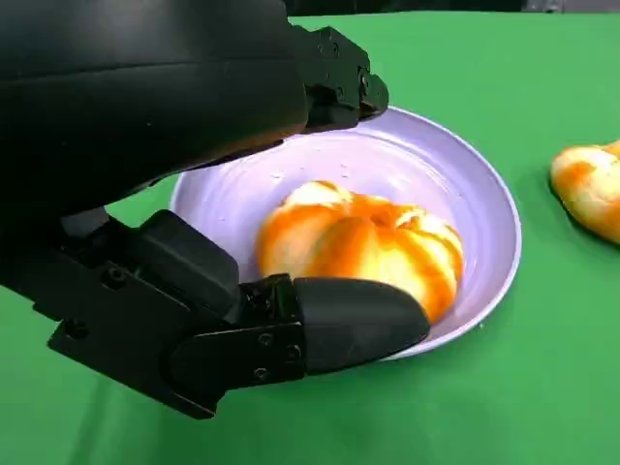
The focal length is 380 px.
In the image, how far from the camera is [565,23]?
49.6 centimetres

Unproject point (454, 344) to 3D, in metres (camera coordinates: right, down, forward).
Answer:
(0.070, 0.056, 0.191)

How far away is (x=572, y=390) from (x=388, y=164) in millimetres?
166

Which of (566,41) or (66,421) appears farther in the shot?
(566,41)

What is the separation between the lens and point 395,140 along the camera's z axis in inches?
10.61

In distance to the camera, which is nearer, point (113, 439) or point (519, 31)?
point (113, 439)

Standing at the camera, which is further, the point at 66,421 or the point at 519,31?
the point at 519,31

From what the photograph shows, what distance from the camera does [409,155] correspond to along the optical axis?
26.5 cm

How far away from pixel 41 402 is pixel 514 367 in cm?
21.9

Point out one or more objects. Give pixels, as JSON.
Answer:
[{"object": "bread", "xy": [363, 243]}]

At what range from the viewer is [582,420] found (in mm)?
167

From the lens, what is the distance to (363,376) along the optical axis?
0.179 metres

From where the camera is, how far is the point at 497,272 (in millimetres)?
194

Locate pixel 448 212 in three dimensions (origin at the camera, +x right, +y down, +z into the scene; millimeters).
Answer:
(83, -13, 239)

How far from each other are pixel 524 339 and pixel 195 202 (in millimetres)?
194

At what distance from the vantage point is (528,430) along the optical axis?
0.539ft

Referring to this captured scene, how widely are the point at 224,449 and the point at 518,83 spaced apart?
40.6 cm

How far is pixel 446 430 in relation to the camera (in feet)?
0.537
